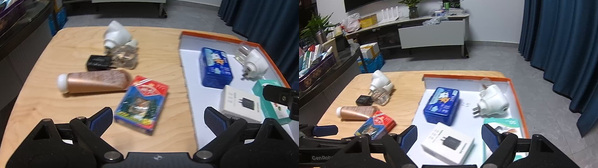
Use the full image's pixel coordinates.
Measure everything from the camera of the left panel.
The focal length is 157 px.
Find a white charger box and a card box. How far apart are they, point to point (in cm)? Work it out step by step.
White charger box: at (241, 104), depth ≈ 23.3 cm
Card box: at (141, 105), depth ≈ 22.4 cm
Gap across the image ≈ 16.3 cm
Depth gap = 23.3 − 22.4 = 0.9 cm
Total distance = √(gap across the image² + depth gap²) = √(16.3² + 0.9²) = 16.3 cm
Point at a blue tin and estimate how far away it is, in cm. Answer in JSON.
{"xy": [216, 67], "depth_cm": 28.4}
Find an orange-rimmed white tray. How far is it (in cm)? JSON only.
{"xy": [212, 99], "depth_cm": 27.0}
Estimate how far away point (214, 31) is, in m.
1.360
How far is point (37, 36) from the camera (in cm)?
41.8
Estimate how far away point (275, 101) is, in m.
0.137
